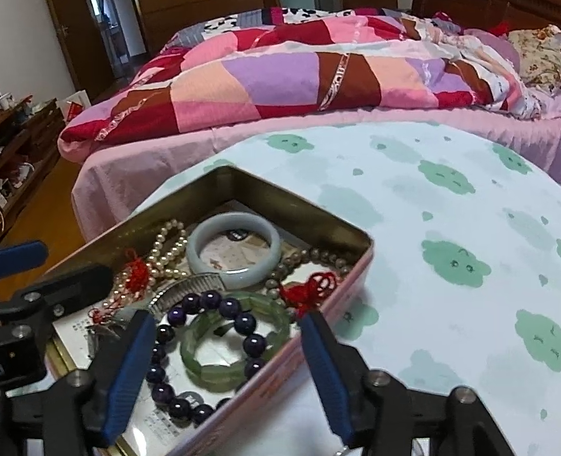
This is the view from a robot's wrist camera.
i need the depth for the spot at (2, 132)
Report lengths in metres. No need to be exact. Approx. 1.3 meters
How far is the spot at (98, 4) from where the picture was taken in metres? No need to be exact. Approx. 2.8 meters
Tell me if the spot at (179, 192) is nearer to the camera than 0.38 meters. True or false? True
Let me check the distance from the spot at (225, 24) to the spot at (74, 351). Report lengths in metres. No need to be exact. Approx. 1.9 meters
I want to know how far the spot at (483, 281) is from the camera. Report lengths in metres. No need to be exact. Approx. 0.2 meters
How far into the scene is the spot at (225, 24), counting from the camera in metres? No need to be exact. Approx. 1.6 meters
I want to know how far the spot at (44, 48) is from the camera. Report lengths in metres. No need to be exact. Approx. 2.0 meters
